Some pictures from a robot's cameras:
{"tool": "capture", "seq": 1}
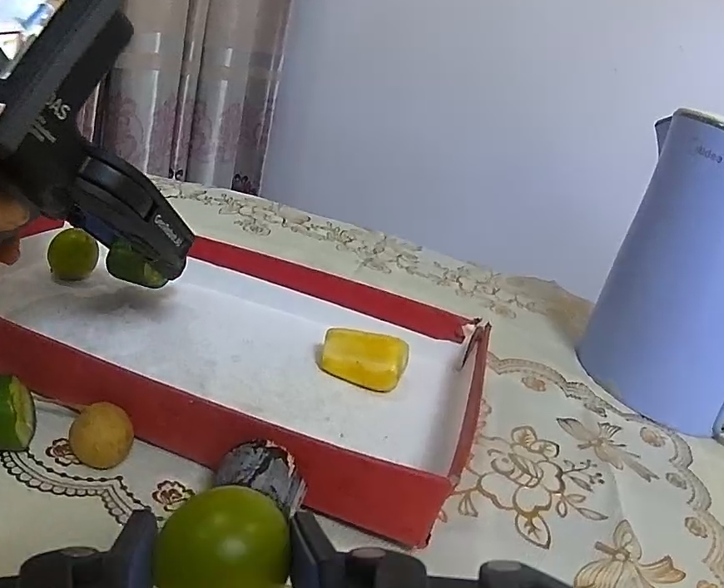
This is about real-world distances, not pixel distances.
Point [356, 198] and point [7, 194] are 1143 mm apart.
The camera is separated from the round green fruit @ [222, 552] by 115 mm.
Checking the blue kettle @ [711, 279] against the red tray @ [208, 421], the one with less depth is the red tray.
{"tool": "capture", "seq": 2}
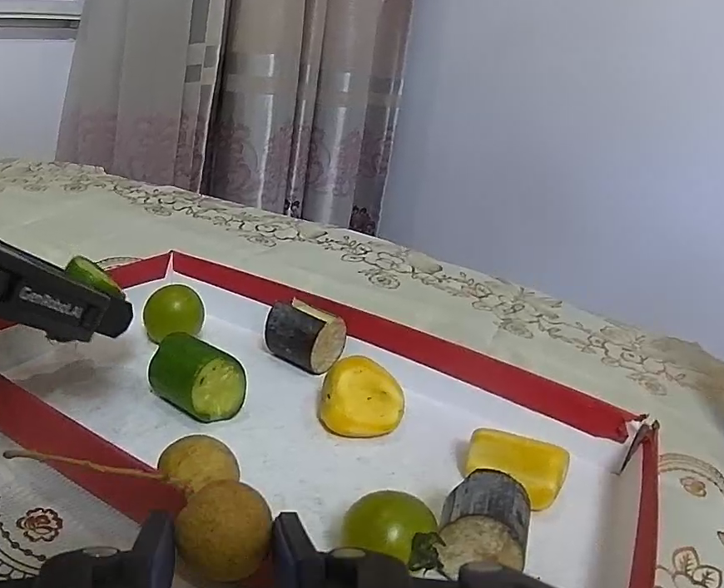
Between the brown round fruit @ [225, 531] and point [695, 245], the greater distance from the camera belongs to point [695, 245].
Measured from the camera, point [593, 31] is 1016 mm away.
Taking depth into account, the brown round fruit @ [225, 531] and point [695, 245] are 1037 mm apart.
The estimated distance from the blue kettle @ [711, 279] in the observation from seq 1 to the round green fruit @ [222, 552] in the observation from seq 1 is 419 mm.
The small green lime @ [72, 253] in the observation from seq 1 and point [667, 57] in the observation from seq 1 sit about 999 mm from each other.
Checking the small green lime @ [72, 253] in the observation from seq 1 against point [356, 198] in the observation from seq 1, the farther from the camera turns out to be point [356, 198] in the observation from seq 1.
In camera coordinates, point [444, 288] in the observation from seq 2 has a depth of 538 mm.
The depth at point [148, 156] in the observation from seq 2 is 908 mm.
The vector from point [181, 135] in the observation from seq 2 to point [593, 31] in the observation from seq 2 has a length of 760 mm.
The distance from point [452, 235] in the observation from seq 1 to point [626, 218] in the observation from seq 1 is 356 mm.
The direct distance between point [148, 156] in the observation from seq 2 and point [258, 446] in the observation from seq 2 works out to 753 mm.
